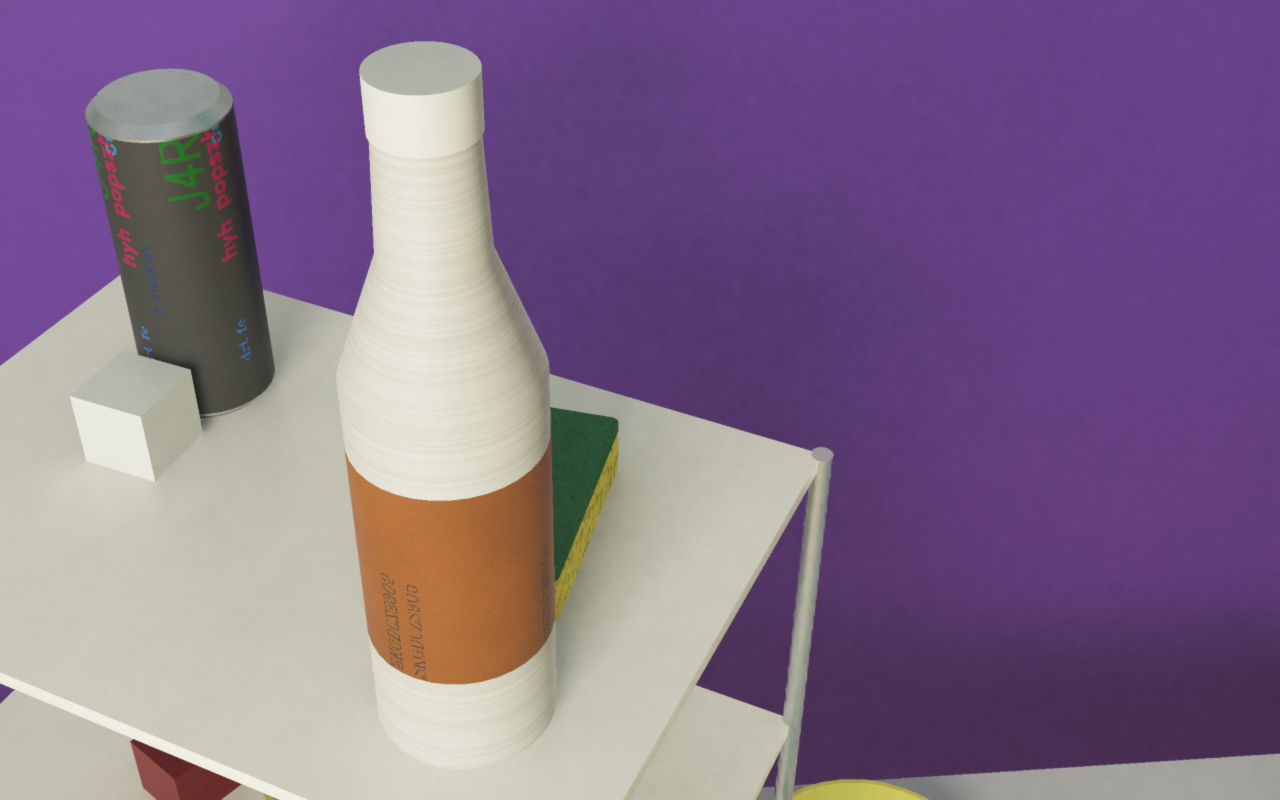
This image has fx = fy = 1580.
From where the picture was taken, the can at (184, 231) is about 591 mm away.
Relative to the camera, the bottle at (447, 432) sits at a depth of 424 mm.
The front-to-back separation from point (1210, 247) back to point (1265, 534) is 196 mm.
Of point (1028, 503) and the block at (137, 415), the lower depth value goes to the block at (137, 415).
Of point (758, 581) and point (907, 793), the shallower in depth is point (907, 793).
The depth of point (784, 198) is 1130 mm.
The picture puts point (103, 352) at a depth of 683 mm.
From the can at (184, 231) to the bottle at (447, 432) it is 217 mm.
